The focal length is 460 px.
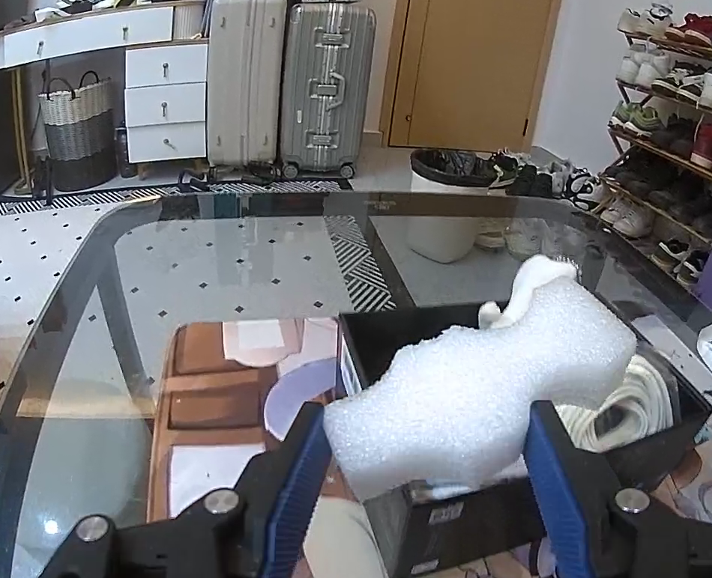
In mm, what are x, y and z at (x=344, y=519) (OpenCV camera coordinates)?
(-9, 117, 214)

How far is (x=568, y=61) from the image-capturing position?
6.954 feet

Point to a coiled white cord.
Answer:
[627,407]

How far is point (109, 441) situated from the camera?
9.52 inches

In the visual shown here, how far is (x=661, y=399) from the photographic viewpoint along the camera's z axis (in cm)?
19.6

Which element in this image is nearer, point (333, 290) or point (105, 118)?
point (333, 290)

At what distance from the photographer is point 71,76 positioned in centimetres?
172.7

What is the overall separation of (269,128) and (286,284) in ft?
5.081

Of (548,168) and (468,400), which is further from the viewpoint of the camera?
(548,168)

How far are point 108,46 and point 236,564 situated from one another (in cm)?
195.0

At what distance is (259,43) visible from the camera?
1576mm

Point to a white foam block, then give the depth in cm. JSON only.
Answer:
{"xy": [477, 386], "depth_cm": 11.3}

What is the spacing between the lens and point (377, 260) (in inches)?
18.35

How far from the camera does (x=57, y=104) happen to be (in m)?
1.493

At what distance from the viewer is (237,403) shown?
0.278 meters

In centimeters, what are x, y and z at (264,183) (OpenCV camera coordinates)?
(-38.2, -42.5, 182.7)

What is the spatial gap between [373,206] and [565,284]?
460 mm

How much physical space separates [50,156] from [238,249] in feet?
5.960

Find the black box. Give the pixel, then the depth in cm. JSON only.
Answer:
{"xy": [671, 438], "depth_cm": 18.1}

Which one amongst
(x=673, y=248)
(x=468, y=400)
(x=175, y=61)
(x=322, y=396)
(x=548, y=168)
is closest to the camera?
(x=468, y=400)
